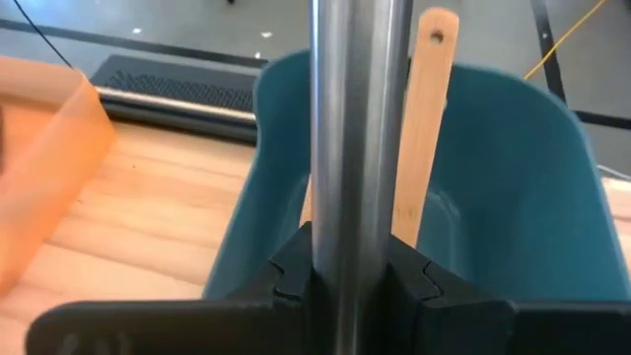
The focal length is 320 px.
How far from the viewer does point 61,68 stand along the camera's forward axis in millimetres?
277

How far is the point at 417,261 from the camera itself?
0.074 metres

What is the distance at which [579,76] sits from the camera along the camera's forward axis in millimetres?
1563

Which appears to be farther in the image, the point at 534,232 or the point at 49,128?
the point at 49,128

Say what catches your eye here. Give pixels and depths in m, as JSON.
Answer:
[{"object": "wooden spatulas", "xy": [424, 128], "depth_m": 0.180}]

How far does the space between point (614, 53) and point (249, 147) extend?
7.173 feet

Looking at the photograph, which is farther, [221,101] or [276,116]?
[221,101]

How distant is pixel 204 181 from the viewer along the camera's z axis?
11.46 inches

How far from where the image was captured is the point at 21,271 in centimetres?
24.9

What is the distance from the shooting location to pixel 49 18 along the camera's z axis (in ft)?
6.041

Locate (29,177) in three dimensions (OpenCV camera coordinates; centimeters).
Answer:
(-20.9, -0.1, 23.3)

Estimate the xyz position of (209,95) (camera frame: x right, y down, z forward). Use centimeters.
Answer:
(-18.7, -15.1, 57.8)

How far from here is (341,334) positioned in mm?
72

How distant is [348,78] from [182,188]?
0.264 meters

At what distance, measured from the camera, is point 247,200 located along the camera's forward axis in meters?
0.203

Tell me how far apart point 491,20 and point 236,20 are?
144.6 centimetres

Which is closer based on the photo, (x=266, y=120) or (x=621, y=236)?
(x=266, y=120)

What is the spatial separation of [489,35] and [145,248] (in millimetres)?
2021
